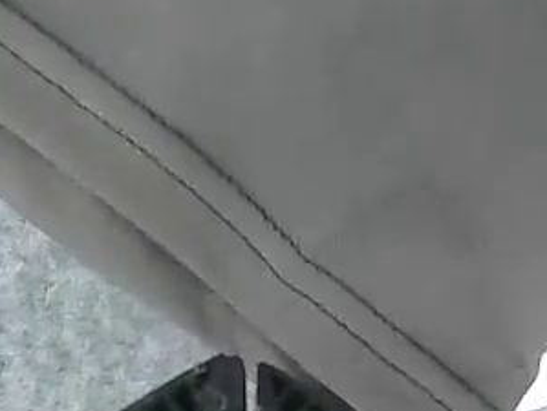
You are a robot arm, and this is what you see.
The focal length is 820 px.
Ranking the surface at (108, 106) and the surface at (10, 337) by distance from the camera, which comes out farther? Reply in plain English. The surface at (10, 337), it's more distant.
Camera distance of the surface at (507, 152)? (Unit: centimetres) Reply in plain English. The surface at (507, 152) sits about 15.3 centimeters away.
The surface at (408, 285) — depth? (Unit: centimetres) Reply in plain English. Roughly 15.9 centimeters.
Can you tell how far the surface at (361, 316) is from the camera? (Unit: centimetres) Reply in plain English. Close to 16.1 centimeters.
